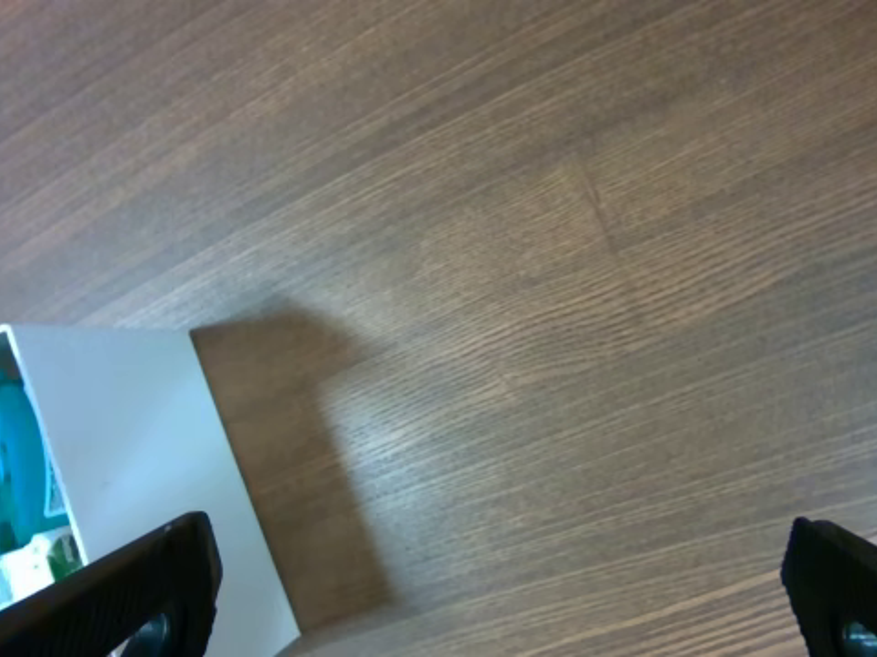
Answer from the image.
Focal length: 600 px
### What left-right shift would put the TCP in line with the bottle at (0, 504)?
Maybe 20.3 centimeters to the left.

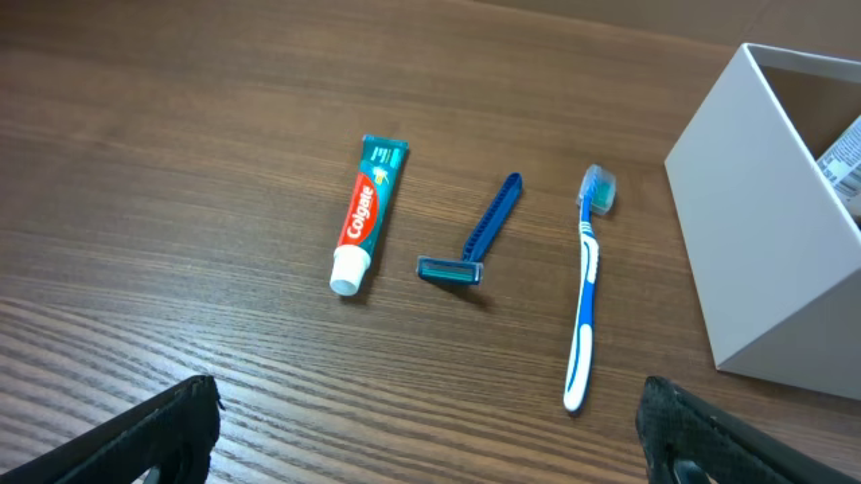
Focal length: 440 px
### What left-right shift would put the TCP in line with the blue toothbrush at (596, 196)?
Maybe 11.8 centimeters to the right.

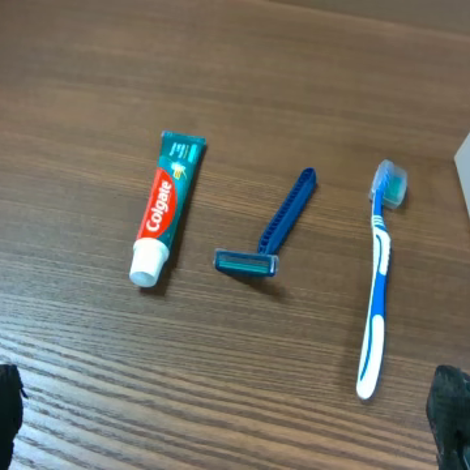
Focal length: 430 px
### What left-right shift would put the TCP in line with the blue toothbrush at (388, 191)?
Maybe 11.8 centimeters to the right.

